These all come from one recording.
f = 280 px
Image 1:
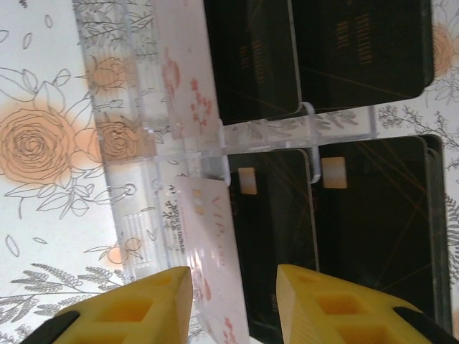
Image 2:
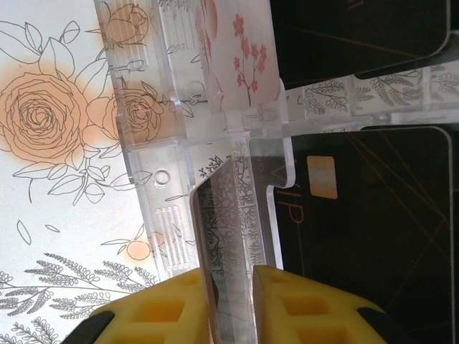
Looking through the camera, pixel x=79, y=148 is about 13 cm away.
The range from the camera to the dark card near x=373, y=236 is 6 cm.
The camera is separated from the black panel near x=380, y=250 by 6 cm.
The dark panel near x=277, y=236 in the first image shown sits 11 cm from the camera.
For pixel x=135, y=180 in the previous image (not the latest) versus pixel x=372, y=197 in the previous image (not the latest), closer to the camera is pixel x=372, y=197 in the previous image (not the latest).
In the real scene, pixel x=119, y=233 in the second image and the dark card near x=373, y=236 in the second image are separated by 12 cm, point to point.
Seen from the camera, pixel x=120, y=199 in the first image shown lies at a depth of 17 cm.
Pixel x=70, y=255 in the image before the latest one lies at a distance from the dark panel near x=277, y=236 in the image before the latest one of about 13 cm.
